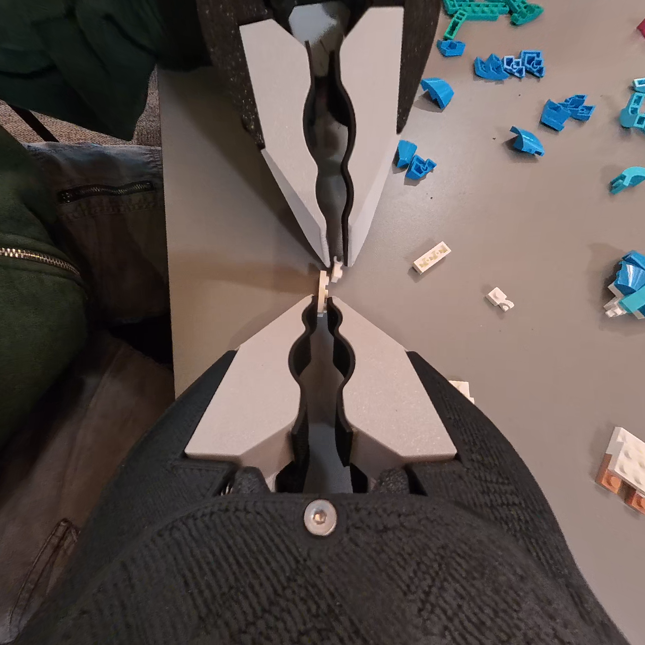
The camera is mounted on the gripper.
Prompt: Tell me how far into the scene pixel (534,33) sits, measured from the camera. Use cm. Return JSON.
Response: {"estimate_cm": 23.2}

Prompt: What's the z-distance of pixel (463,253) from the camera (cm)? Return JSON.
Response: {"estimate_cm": 17.1}

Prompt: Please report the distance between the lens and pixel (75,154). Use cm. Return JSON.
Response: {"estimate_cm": 29.8}

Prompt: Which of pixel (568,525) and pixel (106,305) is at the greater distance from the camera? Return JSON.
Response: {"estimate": "pixel (106,305)"}

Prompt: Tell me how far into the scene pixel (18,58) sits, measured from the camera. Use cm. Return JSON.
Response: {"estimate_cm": 17.2}

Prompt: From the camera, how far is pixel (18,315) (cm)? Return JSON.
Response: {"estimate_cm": 17.1}

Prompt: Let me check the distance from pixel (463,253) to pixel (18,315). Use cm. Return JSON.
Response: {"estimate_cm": 27.5}

